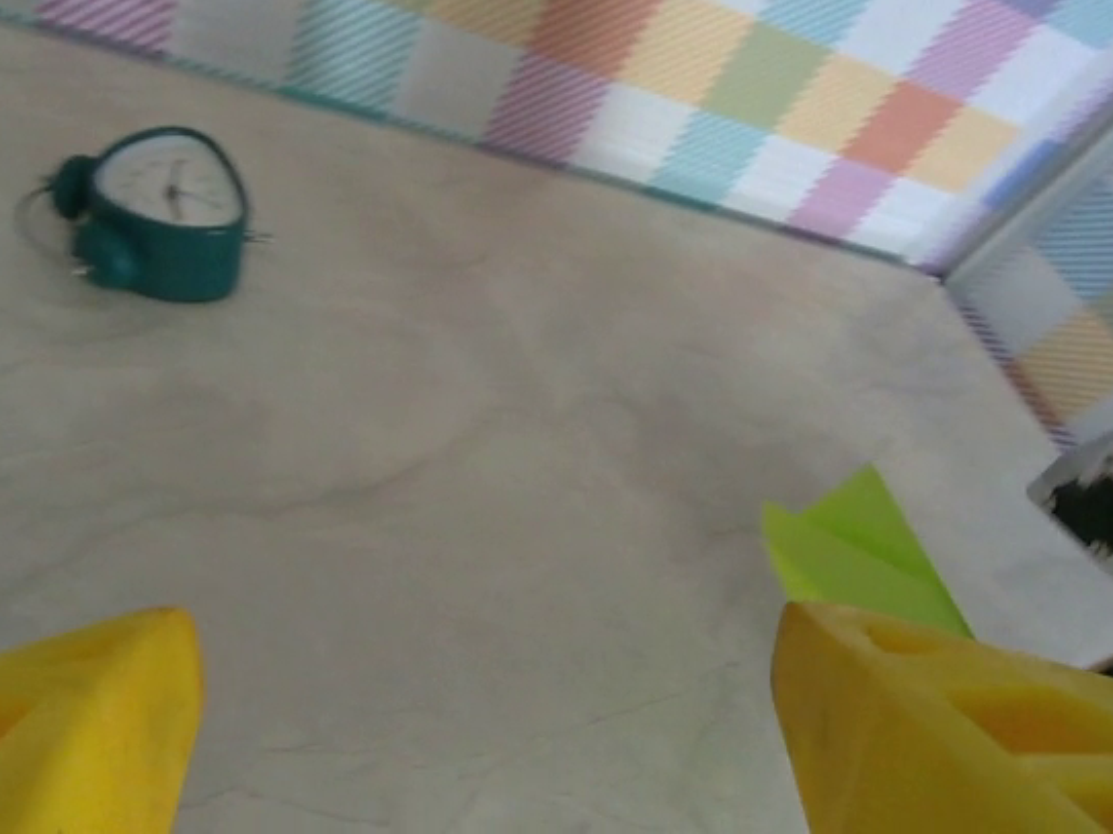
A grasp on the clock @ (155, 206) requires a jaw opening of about 8.9 cm.
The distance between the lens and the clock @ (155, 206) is 40.6 cm.
